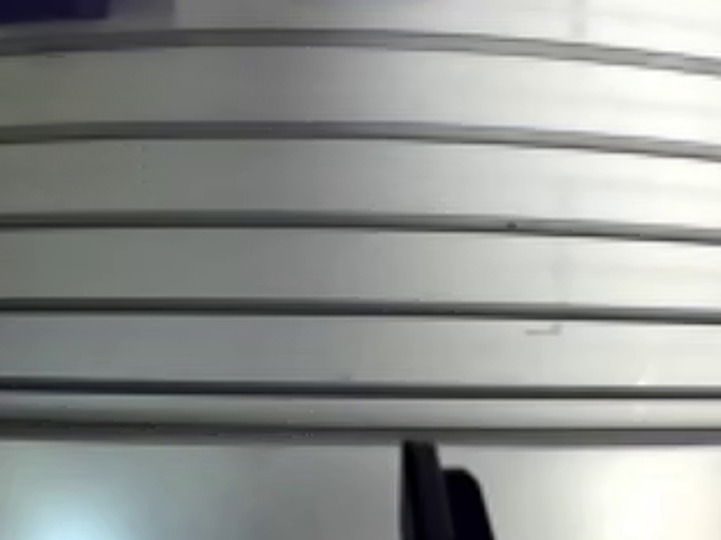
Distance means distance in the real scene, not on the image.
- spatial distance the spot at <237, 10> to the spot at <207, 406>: 228 mm
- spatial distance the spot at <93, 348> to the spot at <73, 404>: 40 mm
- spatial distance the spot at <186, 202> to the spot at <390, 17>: 150 mm
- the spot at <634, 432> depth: 530 mm
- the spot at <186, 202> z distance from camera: 483 mm
